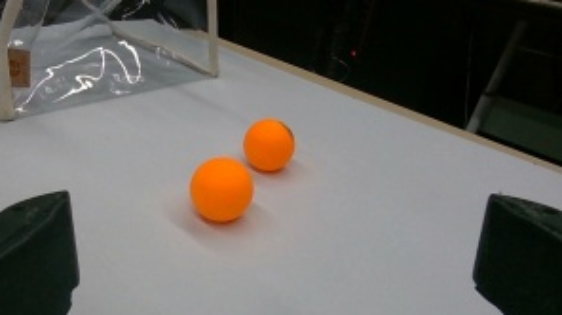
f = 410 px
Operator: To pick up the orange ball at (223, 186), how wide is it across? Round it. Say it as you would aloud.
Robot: Four centimetres
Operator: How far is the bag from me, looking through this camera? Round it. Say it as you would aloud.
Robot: Thirty-eight centimetres
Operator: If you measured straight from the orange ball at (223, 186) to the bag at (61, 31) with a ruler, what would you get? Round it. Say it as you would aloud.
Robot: Twenty-five centimetres
